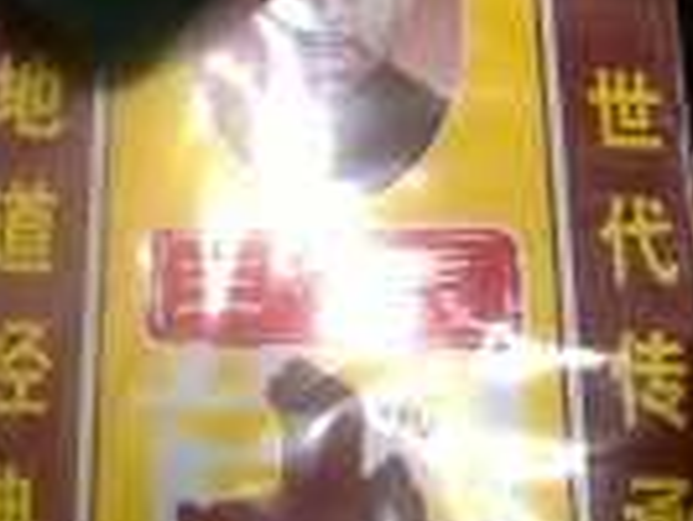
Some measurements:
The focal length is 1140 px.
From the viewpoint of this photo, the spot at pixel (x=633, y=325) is 8.1 centimeters away.
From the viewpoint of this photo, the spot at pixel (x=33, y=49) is 8.2 centimeters away.
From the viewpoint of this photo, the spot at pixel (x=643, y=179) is 8.3 centimeters away.
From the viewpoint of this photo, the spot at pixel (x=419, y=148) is 8.2 centimeters away.
